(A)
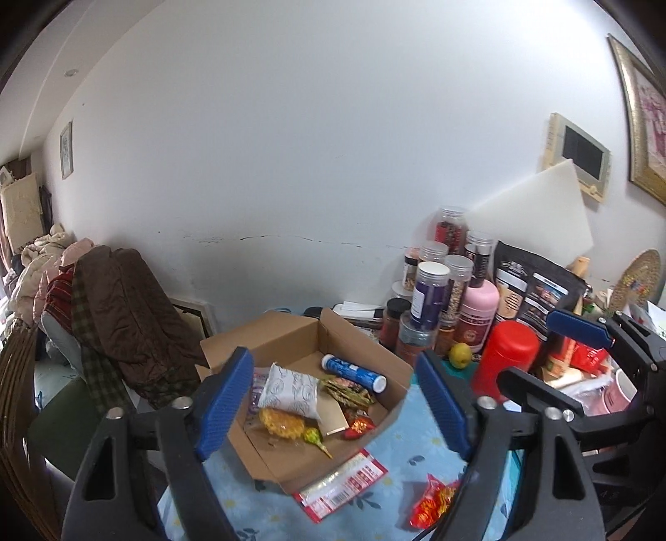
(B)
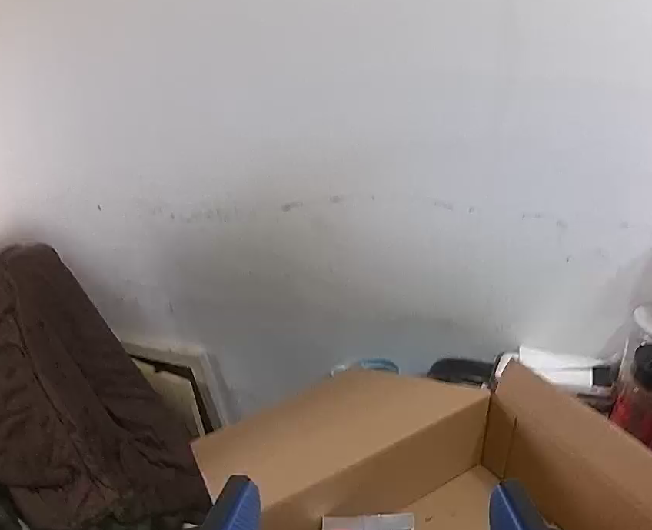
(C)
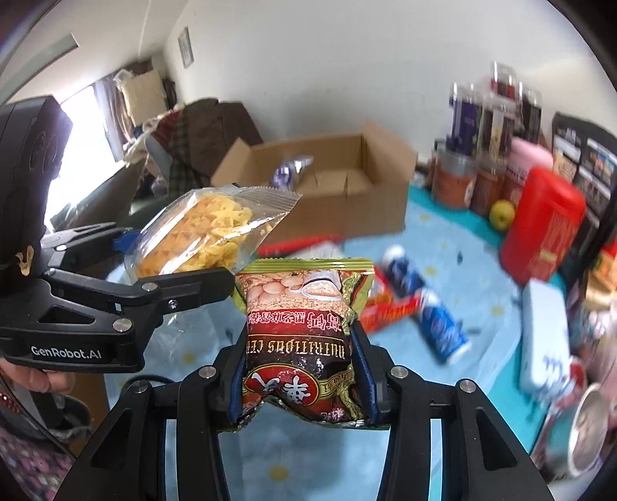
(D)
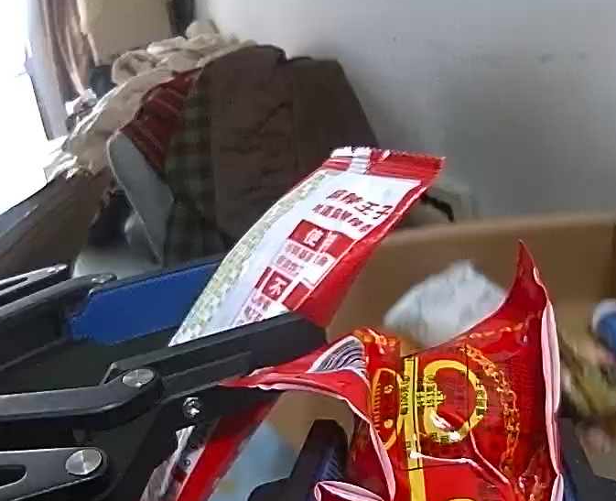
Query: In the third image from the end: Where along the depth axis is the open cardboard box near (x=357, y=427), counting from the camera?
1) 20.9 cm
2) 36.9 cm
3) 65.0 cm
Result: 2) 36.9 cm
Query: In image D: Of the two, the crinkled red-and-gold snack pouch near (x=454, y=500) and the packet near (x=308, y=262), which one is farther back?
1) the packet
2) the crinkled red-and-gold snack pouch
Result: 1) the packet
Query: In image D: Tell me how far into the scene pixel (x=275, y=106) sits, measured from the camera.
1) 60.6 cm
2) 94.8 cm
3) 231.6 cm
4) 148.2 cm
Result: 2) 94.8 cm
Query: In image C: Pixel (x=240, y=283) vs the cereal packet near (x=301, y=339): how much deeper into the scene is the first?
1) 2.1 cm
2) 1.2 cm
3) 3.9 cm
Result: 3) 3.9 cm
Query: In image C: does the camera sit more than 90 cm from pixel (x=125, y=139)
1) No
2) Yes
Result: 2) Yes
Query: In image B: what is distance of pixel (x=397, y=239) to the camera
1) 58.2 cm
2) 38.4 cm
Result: 1) 58.2 cm
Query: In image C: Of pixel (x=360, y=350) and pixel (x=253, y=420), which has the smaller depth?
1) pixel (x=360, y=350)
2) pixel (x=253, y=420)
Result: 1) pixel (x=360, y=350)
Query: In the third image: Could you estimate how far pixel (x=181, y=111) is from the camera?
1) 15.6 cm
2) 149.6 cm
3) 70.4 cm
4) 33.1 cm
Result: 3) 70.4 cm
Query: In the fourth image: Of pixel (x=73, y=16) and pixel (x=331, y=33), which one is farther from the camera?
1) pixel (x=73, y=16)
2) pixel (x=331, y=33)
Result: 1) pixel (x=73, y=16)
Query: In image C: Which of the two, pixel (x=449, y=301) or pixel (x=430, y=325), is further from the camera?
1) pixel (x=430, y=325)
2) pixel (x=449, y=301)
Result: 2) pixel (x=449, y=301)
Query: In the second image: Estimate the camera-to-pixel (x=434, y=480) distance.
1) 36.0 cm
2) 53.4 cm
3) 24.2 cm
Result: 1) 36.0 cm
